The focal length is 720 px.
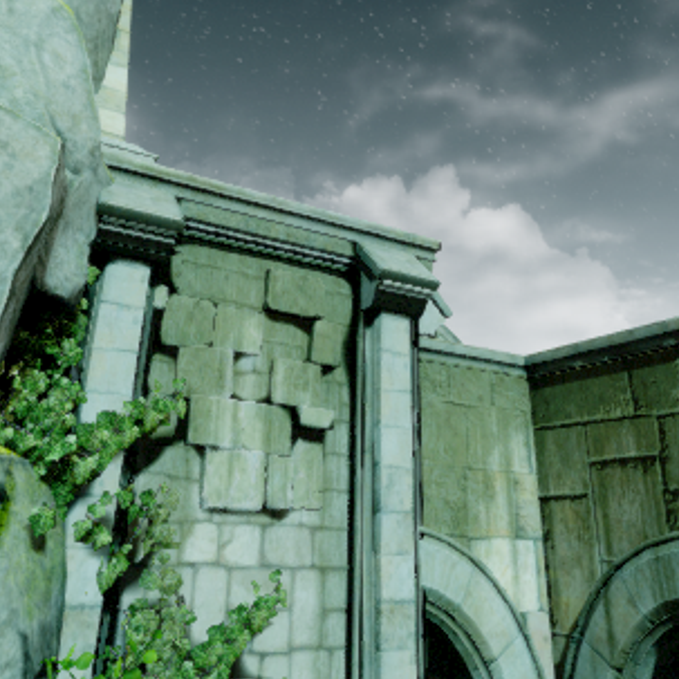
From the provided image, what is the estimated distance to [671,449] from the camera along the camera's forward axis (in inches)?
363

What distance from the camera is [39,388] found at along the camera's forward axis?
22.4 ft

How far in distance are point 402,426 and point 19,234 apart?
517cm

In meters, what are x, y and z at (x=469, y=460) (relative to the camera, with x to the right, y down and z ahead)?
(1.79, 1.56, 10.49)

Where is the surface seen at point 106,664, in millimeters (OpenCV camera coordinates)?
(-2120, 2833, 7182)

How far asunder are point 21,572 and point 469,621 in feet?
19.1

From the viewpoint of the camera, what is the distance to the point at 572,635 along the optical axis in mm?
10109

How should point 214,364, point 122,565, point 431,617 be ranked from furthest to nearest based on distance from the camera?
1. point 431,617
2. point 214,364
3. point 122,565

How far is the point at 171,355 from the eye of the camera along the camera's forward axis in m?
8.22

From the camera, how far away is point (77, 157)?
23.0 feet

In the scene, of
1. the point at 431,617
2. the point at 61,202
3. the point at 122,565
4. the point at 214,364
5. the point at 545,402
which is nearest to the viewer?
the point at 61,202

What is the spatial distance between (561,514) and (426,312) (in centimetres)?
329

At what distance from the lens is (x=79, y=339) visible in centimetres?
732

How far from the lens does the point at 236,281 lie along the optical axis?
8.80m

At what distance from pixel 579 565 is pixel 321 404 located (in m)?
4.18

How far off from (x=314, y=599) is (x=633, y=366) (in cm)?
498

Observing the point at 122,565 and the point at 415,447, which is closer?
the point at 122,565

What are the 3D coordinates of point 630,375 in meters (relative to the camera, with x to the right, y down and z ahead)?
(3.85, 0.38, 9.81)

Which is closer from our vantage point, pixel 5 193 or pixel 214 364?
pixel 5 193

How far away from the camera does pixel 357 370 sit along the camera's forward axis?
9227mm

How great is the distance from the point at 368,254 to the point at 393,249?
0.62 m

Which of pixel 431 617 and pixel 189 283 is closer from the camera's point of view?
pixel 189 283

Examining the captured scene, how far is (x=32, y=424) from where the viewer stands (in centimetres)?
674
